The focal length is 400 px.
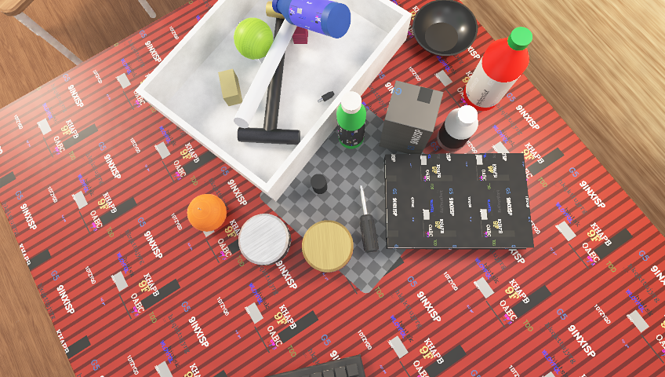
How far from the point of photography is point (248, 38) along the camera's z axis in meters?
0.662

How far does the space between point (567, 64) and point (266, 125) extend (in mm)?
663

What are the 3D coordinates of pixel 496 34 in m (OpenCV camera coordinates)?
(0.416, -0.390, 1.002)

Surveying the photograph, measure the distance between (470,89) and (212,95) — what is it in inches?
18.76

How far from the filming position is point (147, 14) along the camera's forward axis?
6.011 feet

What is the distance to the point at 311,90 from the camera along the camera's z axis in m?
0.748

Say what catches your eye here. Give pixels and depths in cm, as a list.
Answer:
- block (230, 87): 72.0 cm
- bottle (316, 16): 62.2 cm
- hammer (271, 112): 71.4 cm

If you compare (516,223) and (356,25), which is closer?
(516,223)

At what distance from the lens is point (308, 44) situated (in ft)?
2.530

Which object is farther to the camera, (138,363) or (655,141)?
(655,141)

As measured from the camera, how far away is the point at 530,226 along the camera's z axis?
2.109 feet

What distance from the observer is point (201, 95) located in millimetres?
756

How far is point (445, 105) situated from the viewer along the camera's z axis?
0.733 m

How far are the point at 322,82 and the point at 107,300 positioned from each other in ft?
1.775

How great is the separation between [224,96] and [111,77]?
0.252 meters

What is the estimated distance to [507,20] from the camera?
0.942 m

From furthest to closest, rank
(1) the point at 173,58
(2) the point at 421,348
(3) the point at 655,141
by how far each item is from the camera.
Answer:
(3) the point at 655,141 → (1) the point at 173,58 → (2) the point at 421,348

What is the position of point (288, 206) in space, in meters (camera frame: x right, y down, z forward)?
(-0.077, 0.033, 0.701)
